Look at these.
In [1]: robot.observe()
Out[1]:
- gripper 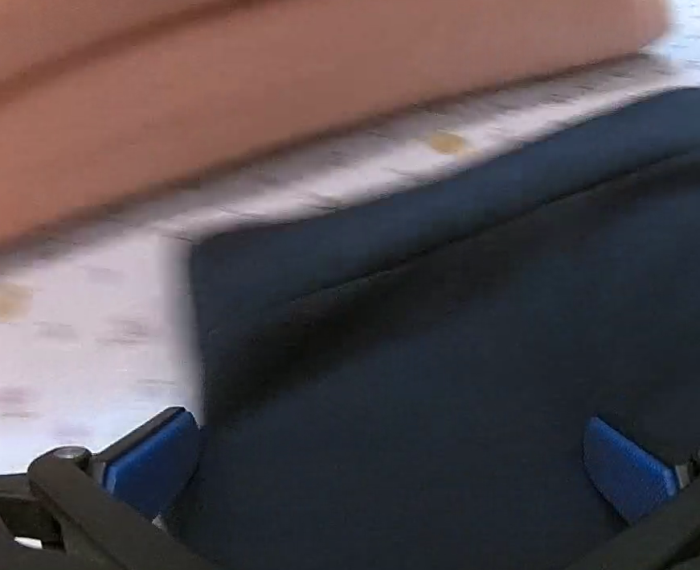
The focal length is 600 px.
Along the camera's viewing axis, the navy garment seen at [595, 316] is 169 millimetres out.
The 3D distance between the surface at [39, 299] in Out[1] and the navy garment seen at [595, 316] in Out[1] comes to 230 millimetres.
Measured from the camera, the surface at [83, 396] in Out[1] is 208 millimetres away.
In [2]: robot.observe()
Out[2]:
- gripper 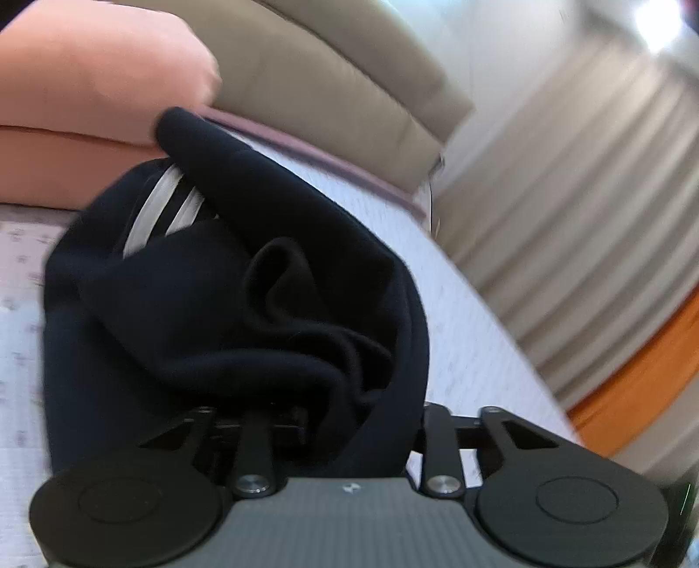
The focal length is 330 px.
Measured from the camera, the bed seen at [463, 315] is 866 millimetres away.
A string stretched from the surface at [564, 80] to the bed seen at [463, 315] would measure 1651 millimetres.
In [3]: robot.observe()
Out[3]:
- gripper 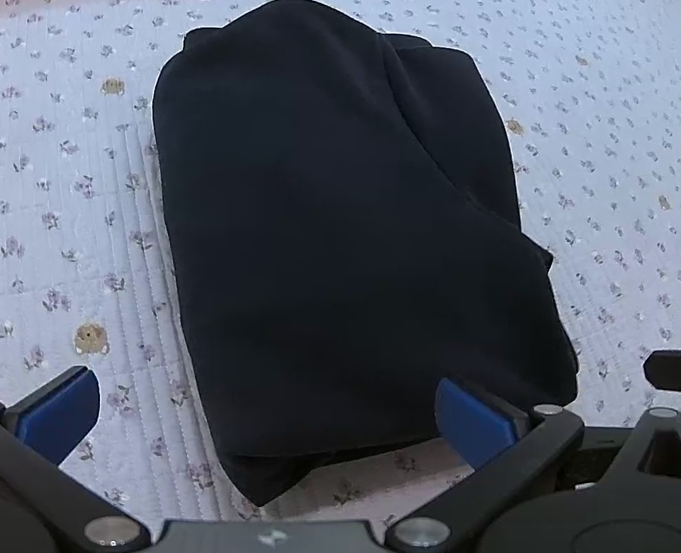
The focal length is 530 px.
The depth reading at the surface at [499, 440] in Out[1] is 149 millimetres.
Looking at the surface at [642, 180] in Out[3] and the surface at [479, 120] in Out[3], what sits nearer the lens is the surface at [479, 120] in Out[3].
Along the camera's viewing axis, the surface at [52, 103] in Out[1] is 237 millimetres out.
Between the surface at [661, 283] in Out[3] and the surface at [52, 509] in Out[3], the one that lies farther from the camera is the surface at [661, 283] in Out[3].
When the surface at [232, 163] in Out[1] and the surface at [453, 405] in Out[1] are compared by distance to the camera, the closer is the surface at [453, 405] in Out[1].
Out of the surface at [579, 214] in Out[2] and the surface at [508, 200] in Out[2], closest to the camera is the surface at [579, 214] in Out[2].
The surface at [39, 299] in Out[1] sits 248 millimetres from the camera.
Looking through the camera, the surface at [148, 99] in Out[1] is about 254 millimetres away.
